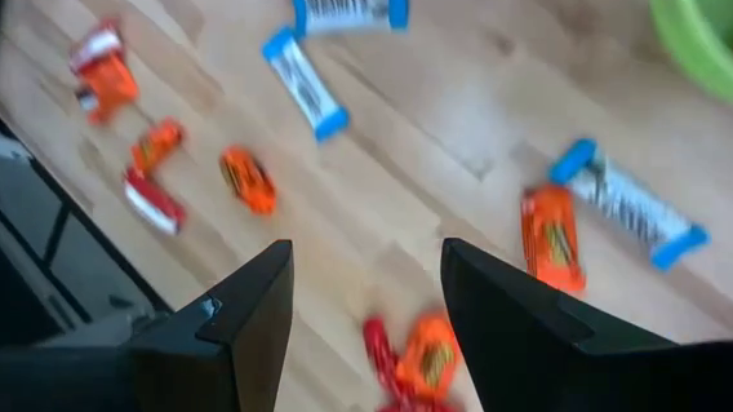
In this wrist-cam shot, should you move up or down to point straight at the green bucket near (697,39)?
That's a move up.

How far forward is the green bucket near (697,39), measured from the fingertips along where the gripper points?
Approx. 7.2 cm.

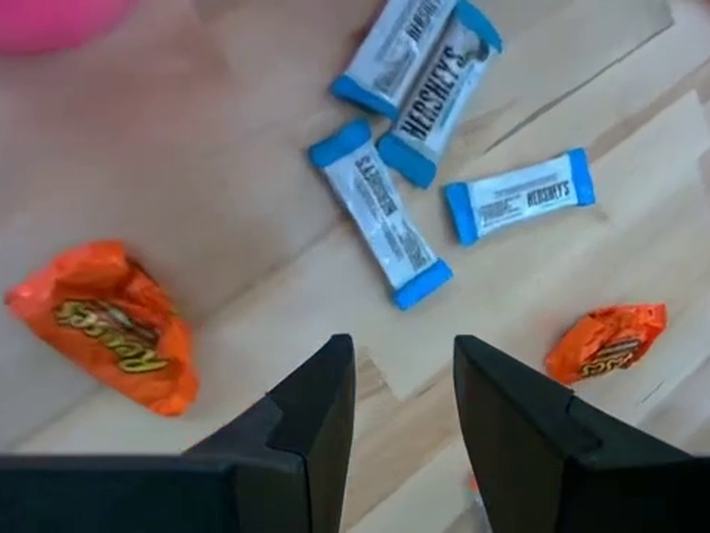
In this wrist-cam shot, should you move up or down to point straight at the pink bucket near (18,27)?
That's a move up.

How far forward is the pink bucket near (18,27), measured from the fingertips along where the gripper points?
Approx. 9.6 cm.

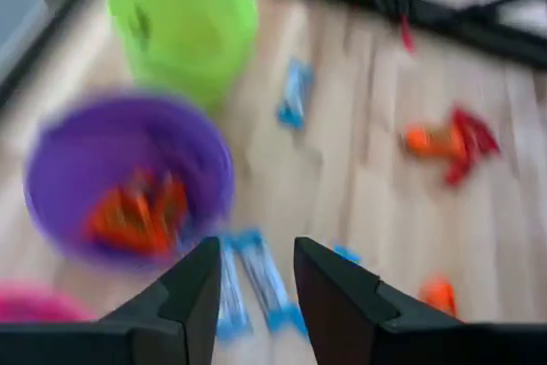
How far forward is the purple basket near (137,130), measured from the fingertips along where the gripper points?
Approx. 21.2 cm.

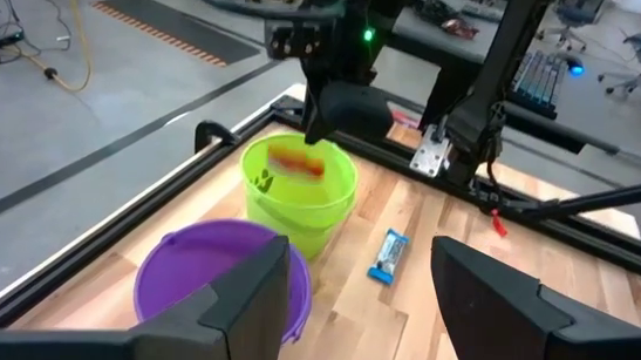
How far forward is the round purple plastic bucket near (198,251), measured from the fingertips along where the gripper points?
Approx. 23.9 cm.

